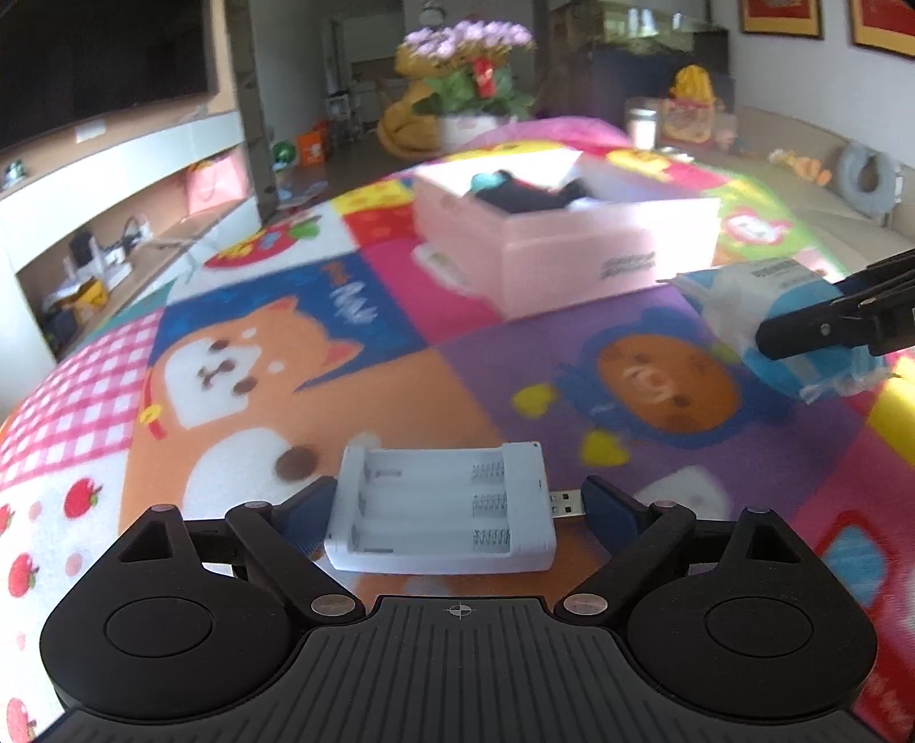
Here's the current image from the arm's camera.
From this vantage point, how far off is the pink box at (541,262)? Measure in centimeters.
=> ~25.7 centimeters.
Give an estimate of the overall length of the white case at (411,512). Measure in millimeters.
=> ~70 millimeters.
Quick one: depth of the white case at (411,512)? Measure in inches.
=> ~5.2 inches.
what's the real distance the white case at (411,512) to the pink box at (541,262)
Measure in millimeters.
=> ~182 millimeters.
